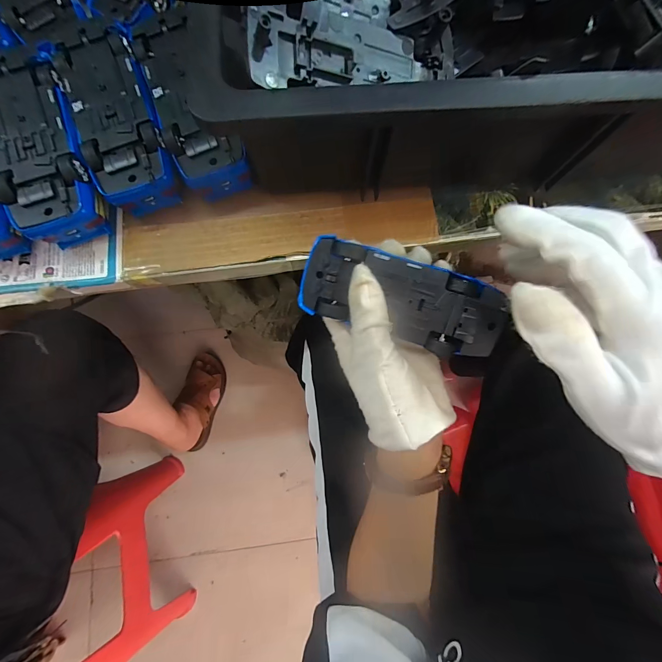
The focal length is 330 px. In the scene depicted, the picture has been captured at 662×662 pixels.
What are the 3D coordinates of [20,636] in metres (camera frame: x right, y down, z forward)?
(-0.367, 0.360, 0.384)

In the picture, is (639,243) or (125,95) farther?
(125,95)

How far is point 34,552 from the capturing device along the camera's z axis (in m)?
0.42

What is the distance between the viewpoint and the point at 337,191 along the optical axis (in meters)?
0.25

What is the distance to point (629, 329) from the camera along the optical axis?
5.96 inches

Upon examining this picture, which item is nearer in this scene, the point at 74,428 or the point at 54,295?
the point at 54,295

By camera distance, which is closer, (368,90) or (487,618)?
(368,90)

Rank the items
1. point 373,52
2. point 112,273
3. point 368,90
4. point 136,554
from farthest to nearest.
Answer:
1. point 136,554
2. point 112,273
3. point 373,52
4. point 368,90

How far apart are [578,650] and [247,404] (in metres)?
0.78

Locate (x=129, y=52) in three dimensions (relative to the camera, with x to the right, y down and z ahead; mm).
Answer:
(-141, -195, 228)

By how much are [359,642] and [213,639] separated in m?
0.82

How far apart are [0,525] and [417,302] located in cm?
55.7

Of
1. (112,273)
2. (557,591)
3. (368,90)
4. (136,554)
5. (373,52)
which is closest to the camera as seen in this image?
(368,90)

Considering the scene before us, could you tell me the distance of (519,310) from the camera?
0.519 ft

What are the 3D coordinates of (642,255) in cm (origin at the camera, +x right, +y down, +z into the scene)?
(15.4, -3.7, 16.1)

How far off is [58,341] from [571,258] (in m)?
0.57

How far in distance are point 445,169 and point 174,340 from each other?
890mm

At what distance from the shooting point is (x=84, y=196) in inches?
8.33

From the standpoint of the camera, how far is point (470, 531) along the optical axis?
40.6 cm

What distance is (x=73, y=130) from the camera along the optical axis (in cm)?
21.9

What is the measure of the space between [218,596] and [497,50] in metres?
1.11

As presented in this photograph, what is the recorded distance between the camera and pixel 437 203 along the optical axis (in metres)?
0.25

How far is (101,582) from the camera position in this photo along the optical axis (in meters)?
0.83
